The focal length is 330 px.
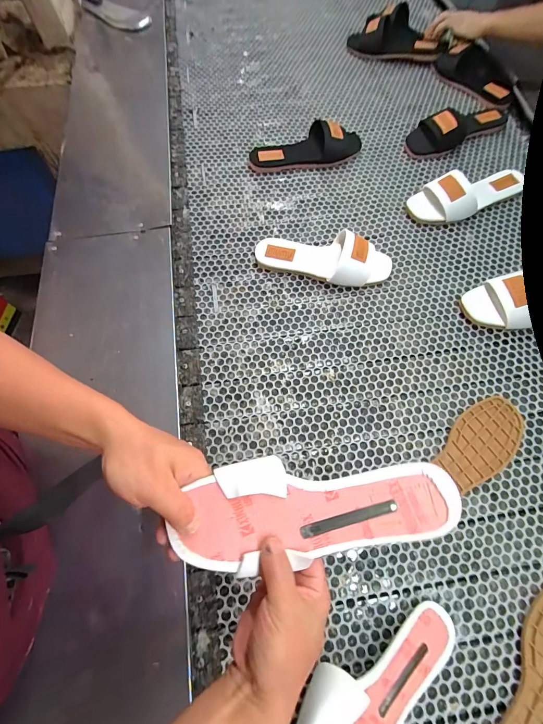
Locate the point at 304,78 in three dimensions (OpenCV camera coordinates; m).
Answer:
(0.089, -0.762, 0.875)

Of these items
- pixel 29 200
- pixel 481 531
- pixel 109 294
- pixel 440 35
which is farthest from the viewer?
pixel 29 200

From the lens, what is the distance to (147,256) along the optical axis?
0.609 meters

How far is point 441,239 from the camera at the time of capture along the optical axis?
66.1cm

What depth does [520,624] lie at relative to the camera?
41.6 cm

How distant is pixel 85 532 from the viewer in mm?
425

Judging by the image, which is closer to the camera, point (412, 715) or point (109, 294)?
point (412, 715)

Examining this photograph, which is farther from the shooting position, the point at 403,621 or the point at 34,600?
the point at 403,621

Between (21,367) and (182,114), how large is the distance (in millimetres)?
808

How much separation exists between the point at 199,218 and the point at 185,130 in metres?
0.287

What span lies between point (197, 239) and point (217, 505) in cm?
53.2

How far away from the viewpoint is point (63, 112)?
905 millimetres

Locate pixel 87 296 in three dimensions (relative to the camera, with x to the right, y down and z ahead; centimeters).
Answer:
(-32.4, -11.6, 57.5)

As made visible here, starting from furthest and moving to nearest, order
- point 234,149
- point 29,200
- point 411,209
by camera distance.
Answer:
point 29,200 > point 234,149 > point 411,209

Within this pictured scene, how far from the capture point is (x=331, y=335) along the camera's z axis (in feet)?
1.900

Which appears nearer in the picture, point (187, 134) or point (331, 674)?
point (331, 674)

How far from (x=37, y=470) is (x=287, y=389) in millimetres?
382

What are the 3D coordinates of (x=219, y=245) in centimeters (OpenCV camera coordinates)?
(-10.4, -23.4, 65.0)

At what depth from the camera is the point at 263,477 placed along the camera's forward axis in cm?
29.9

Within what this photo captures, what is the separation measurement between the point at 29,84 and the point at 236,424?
1084mm

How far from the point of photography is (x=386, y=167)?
0.745 metres

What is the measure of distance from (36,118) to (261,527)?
1205 millimetres

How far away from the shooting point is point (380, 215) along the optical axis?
68.6 cm
